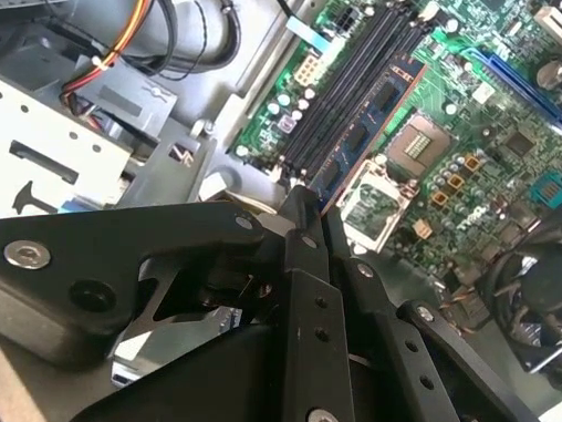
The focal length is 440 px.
Estimate the distance from the camera to pixel (x=32, y=96). (Unit: cm) Round it. Tell me briefly.
Answer:
That's 18 cm.
distance pixel (x=367, y=24) and pixel (x=527, y=264)
(Unit: cm) Round it. Tell me briefly.
Answer:
Around 20 cm, point to point.
depth of pixel (x=527, y=264)
(Unit: cm) Round it. Tell me briefly.
Answer:
31 cm or so.
Find the depth of pixel (x=367, y=24). (Unit: cm) Round it. Tell me briefly.
Answer:
It's about 29 cm away.
What's the z-distance of pixel (x=341, y=280) from the camera in cm? Round it. Tell me briefly.
Answer:
Around 12 cm.
How far away from the viewer does pixel (x=346, y=52) sit in cm? Round it. Tell me briefly.
Answer:
The camera is 30 cm from pixel (x=346, y=52).
distance from pixel (x=32, y=96) to pixel (x=232, y=227) in cm? Round it. Tell me briefly.
Answer:
I'd say 12 cm.
